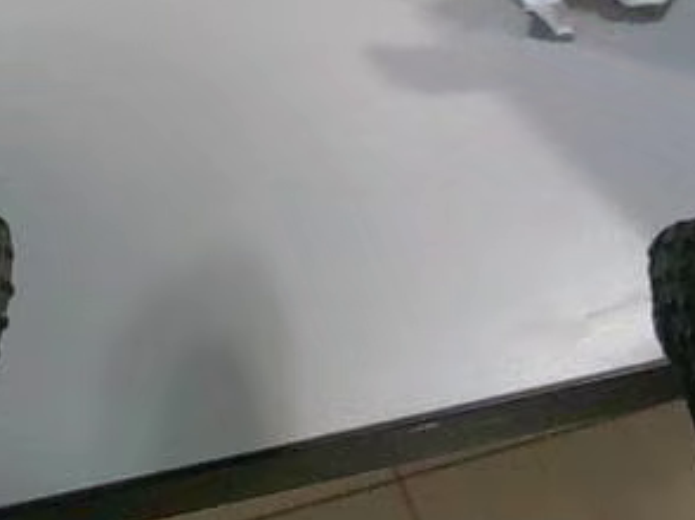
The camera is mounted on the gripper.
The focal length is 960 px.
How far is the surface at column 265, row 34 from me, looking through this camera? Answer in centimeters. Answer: 22.2cm
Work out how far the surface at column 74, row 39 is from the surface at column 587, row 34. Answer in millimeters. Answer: 121mm
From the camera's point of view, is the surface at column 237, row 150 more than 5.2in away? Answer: yes
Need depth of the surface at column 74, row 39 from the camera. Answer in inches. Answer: 8.6in
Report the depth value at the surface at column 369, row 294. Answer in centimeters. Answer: 17.9cm
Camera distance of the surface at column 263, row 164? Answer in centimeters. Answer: 19.7cm
